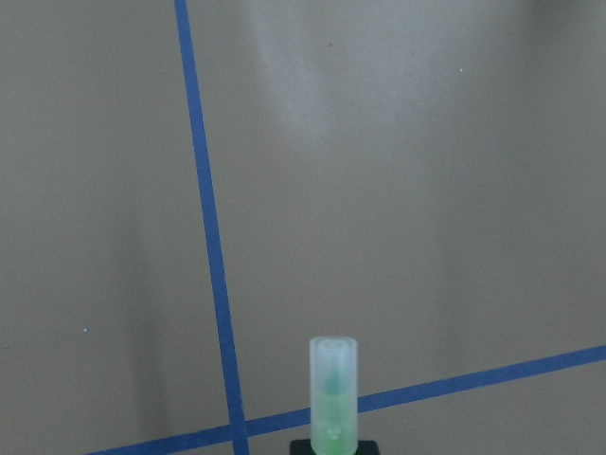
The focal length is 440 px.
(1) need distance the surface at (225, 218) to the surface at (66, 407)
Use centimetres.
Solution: 16.3 centimetres
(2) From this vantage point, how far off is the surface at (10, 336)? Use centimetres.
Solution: 29.5 centimetres
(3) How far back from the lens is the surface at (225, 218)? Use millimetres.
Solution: 328 millimetres
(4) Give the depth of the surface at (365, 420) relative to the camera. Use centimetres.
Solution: 30.0 centimetres
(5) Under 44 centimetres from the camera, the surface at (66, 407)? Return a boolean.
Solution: true
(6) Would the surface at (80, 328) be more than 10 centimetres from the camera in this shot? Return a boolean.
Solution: true
